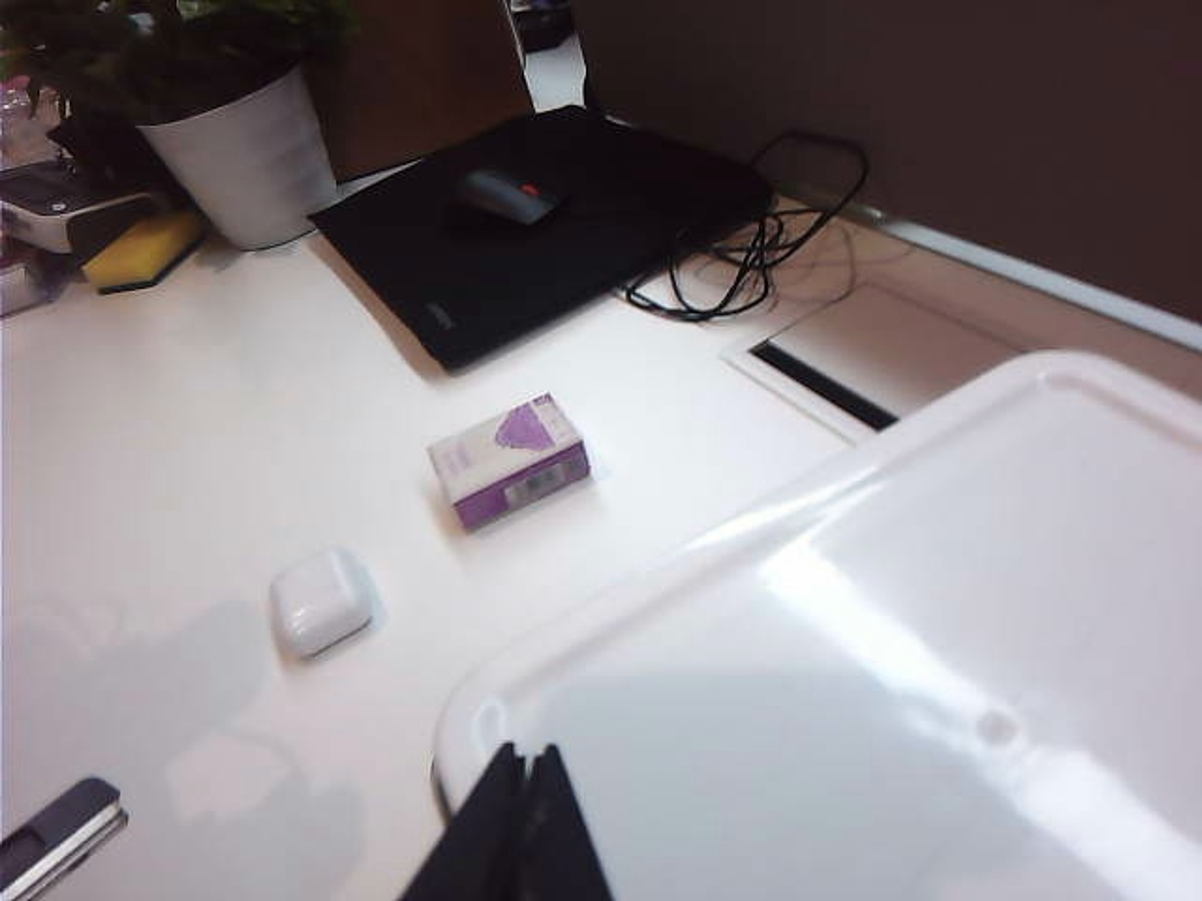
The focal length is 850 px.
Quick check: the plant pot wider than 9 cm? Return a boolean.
true

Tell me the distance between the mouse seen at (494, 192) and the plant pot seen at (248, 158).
about 28.1 cm

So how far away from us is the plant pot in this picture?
about 79.5 cm

